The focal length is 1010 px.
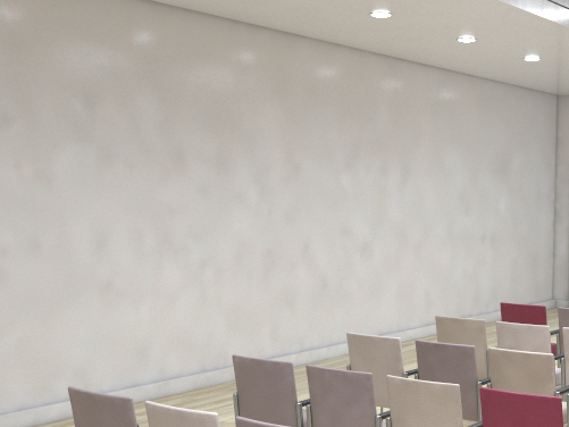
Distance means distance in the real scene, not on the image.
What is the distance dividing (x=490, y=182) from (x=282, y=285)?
195 inches

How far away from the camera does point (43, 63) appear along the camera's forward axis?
322 inches

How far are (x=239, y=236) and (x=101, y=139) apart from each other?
1.96 meters

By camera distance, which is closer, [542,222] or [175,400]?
[175,400]

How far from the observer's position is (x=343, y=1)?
868 cm

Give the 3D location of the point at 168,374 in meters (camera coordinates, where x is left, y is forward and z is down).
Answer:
(1.05, 9.34, 1.47)

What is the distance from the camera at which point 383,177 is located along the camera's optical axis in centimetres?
1211

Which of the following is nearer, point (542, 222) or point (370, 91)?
point (370, 91)

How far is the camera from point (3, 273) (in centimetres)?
793

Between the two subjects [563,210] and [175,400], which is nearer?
[175,400]

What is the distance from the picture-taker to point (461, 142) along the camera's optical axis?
1366 centimetres

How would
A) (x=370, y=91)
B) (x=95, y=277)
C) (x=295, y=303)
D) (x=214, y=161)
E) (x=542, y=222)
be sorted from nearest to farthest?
(x=95, y=277) → (x=214, y=161) → (x=295, y=303) → (x=370, y=91) → (x=542, y=222)

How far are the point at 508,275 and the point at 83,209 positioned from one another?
8.22 meters

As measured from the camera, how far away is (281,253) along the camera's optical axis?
10586 millimetres

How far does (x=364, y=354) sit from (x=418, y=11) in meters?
3.53

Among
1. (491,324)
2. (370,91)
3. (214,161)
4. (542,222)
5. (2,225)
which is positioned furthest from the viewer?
(542,222)

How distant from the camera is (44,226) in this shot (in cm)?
821

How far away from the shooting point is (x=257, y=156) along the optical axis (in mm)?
10238

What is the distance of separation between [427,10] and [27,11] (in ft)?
11.1

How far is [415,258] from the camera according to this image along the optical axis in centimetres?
1275

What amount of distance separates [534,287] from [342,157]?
18.8 ft

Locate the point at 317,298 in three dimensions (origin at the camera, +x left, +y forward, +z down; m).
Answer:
(-0.37, 11.11, 0.93)

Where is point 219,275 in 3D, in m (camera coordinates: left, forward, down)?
(0.62, 9.85, 0.60)
